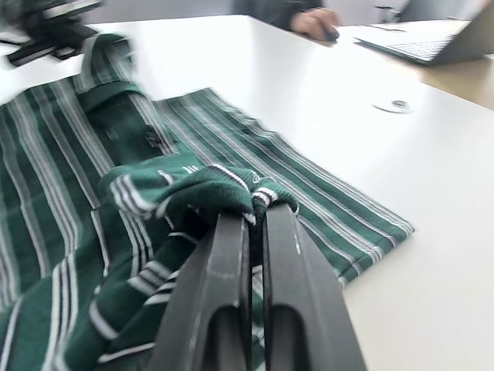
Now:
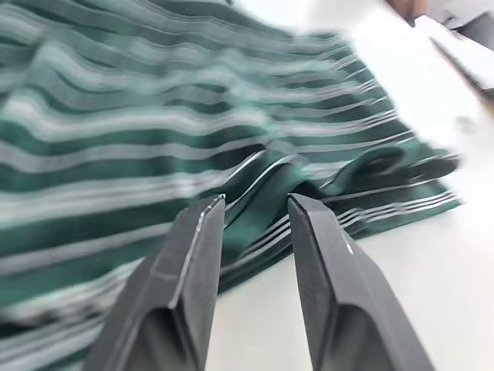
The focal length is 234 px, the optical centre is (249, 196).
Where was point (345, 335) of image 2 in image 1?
on the gripper
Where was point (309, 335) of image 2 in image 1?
on the gripper
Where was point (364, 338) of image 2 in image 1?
on the gripper
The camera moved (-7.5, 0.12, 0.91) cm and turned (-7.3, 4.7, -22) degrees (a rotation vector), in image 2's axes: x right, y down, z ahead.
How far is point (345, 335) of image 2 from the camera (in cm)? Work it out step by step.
In image 1: it moves with the camera, so can't triangulate
Estimated depth ~ 5.8 cm
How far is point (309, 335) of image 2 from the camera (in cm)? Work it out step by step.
In image 1: it moves with the camera, so can't triangulate
Estimated depth ~ 7.0 cm
